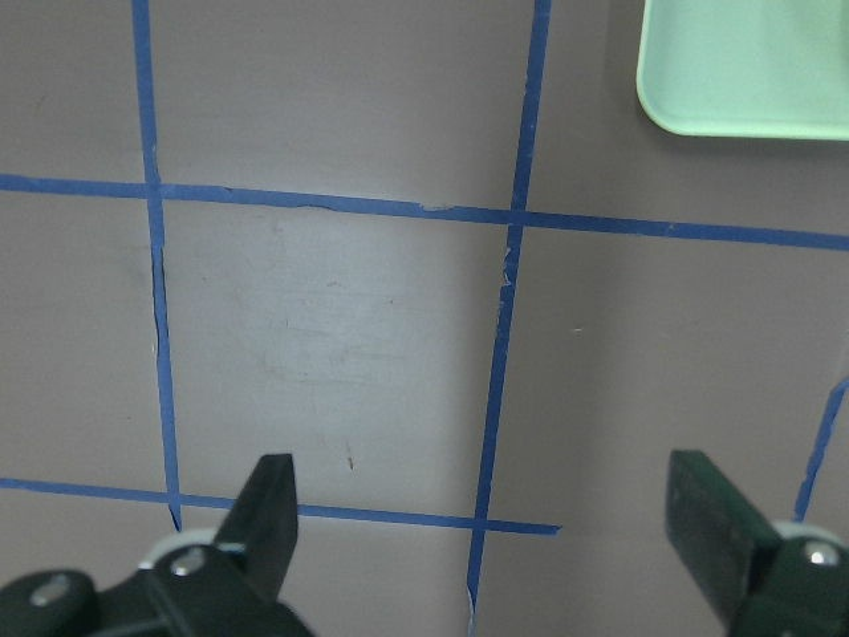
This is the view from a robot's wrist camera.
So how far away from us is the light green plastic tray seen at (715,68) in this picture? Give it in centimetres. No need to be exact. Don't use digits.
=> Thirty-seven centimetres.
